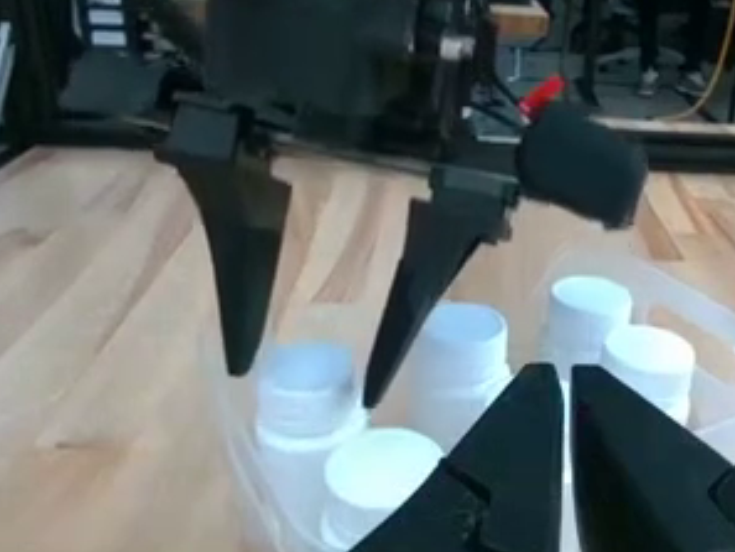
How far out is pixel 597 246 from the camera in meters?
0.579

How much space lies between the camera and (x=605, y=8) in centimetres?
393.6

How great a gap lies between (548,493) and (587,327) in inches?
10.16

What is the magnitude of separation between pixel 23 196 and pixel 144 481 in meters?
0.382

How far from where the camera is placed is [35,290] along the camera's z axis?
0.522m

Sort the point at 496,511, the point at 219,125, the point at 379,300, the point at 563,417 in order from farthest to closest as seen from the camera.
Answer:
the point at 379,300
the point at 219,125
the point at 563,417
the point at 496,511

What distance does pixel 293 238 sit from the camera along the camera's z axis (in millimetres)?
591

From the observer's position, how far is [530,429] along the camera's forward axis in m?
0.082

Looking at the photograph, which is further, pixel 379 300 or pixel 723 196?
pixel 723 196

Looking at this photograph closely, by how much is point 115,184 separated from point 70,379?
0.294m

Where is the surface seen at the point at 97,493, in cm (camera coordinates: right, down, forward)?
(-10.7, 8.9, 35.3)

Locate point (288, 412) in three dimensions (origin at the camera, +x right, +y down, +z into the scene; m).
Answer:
(-0.025, 0.046, 0.283)

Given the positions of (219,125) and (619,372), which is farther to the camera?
(619,372)

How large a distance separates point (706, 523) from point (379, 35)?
0.576 ft

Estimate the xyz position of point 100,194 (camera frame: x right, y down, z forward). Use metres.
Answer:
(-0.203, -0.064, 0.674)

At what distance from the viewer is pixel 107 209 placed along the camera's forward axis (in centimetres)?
64.6

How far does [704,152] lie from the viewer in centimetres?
73.9

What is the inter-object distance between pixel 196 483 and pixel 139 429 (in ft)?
0.169

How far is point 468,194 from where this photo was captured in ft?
0.821

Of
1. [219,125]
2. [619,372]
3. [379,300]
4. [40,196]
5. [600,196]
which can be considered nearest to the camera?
[600,196]

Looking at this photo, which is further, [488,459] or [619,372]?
[619,372]

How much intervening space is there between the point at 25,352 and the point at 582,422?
421 mm

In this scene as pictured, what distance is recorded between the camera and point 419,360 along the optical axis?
0.323 m
